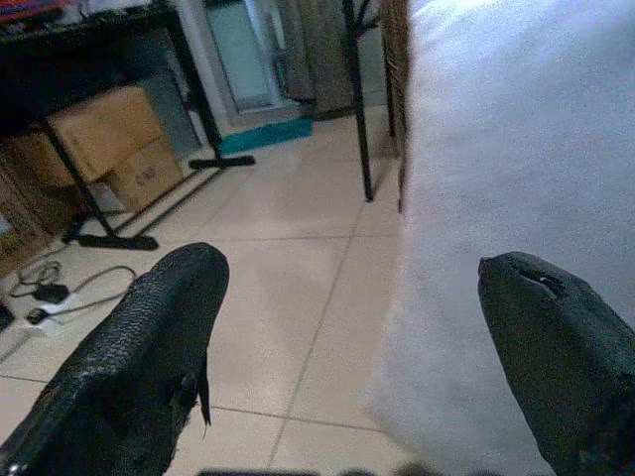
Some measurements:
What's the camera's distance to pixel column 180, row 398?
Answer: About 2.8 in.
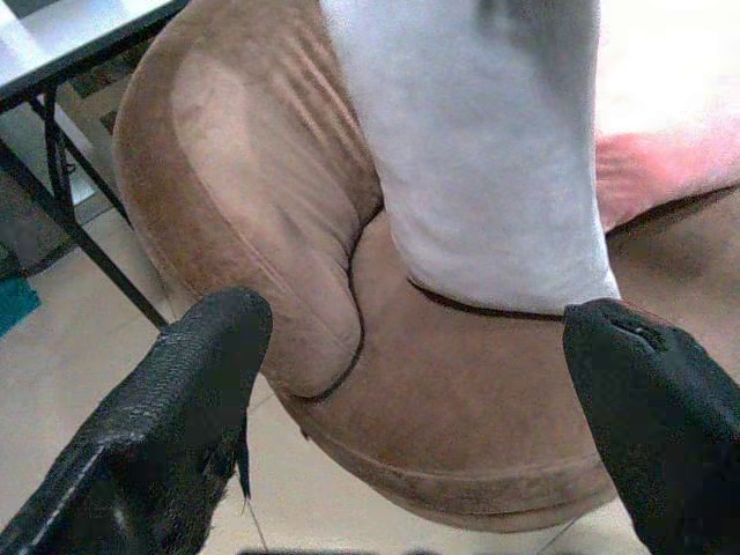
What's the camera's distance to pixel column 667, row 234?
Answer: About 21.2 in.
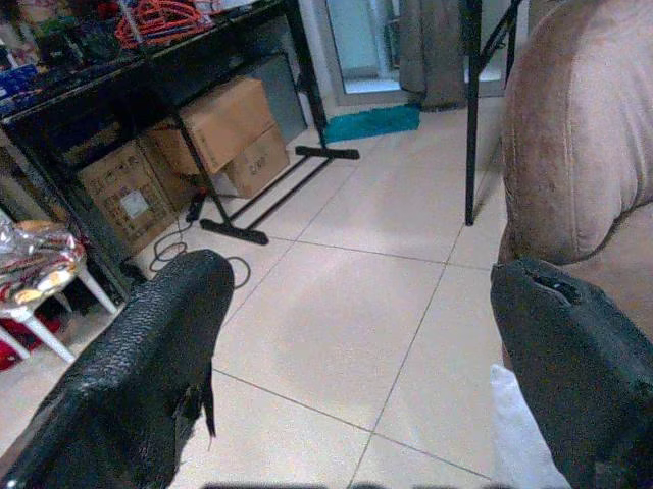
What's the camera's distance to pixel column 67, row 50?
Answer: About 54.2 in.
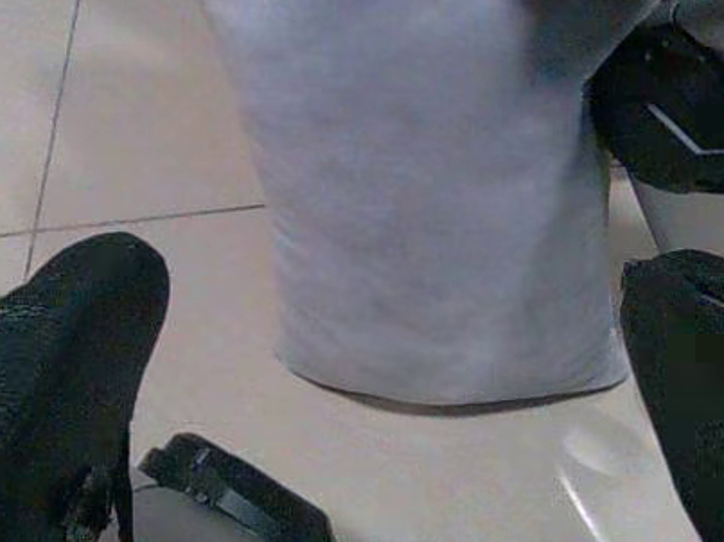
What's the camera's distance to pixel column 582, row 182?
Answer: About 16.4 in.
